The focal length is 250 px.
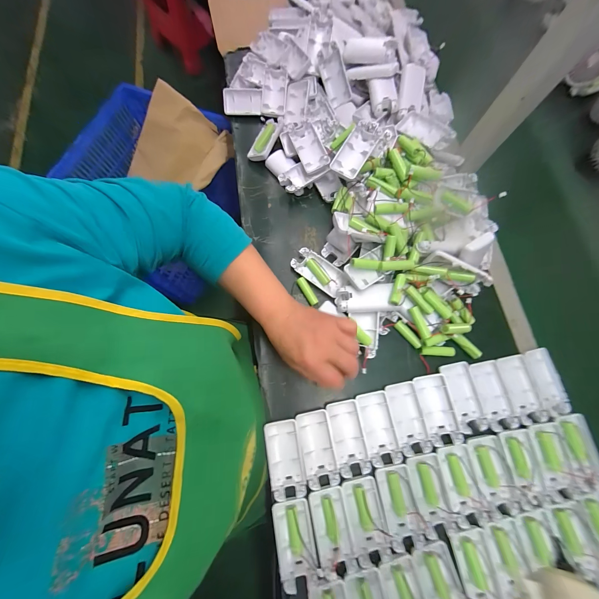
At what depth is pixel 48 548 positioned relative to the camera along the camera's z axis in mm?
148

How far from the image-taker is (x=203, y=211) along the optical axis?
326 millimetres

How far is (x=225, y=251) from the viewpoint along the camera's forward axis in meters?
0.331

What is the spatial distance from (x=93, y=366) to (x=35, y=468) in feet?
0.206

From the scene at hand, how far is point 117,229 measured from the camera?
24.1 centimetres

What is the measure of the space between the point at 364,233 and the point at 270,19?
0.581 m

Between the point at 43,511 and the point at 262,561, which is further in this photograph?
the point at 262,561

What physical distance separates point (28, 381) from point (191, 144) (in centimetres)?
106.2

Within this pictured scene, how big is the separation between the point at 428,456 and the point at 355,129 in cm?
49.4

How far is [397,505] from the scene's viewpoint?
13.03 inches

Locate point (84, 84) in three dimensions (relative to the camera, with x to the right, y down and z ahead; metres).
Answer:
(-1.281, -1.281, 1.500)

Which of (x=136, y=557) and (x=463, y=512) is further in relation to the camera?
(x=463, y=512)

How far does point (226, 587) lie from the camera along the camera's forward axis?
93.4 cm

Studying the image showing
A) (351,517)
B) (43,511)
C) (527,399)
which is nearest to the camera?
(43,511)

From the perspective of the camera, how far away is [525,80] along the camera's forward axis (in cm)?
31.8

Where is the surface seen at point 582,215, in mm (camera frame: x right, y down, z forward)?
(613, -181, 545)

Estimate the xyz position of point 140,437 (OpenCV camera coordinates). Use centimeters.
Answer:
(-13.1, 11.3, 20.6)

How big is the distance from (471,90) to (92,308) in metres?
1.195

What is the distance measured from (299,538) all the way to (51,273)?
1.288ft

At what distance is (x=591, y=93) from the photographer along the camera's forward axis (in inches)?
20.40

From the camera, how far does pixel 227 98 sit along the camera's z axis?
49.0 cm

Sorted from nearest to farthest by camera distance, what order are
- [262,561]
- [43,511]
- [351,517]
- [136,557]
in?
[43,511] → [136,557] → [351,517] → [262,561]
